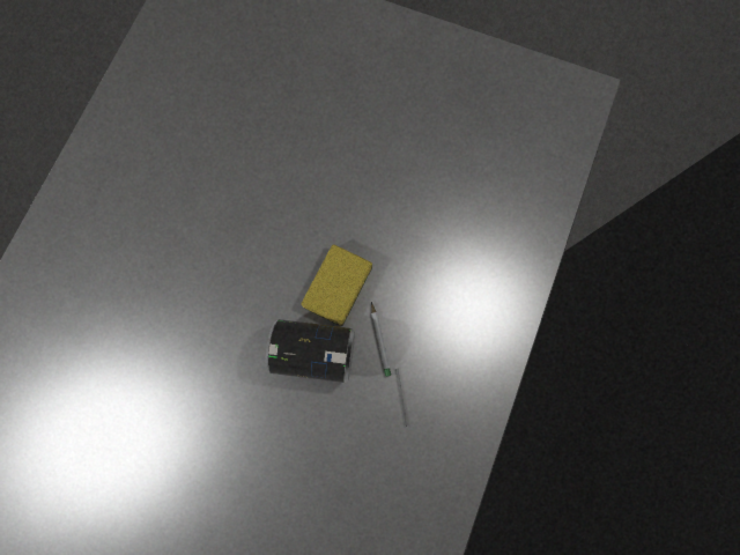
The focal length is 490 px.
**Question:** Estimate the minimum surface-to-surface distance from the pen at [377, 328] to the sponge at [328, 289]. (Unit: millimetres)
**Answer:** 21

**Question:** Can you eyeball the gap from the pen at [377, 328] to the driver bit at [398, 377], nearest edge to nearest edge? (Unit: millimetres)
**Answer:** 7

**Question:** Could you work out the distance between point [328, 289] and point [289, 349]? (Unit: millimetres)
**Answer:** 109

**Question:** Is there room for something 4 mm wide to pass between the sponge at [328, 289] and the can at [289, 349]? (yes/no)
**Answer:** Yes.

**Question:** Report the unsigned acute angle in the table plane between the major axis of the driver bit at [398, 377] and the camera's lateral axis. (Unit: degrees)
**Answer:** 81

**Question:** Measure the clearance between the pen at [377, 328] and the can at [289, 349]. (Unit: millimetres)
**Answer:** 33

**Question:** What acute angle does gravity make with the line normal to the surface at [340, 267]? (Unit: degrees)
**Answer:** 0

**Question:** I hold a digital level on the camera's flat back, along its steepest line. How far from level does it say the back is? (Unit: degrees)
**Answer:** 12

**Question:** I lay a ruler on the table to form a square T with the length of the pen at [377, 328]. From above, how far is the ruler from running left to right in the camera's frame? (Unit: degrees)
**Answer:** 10

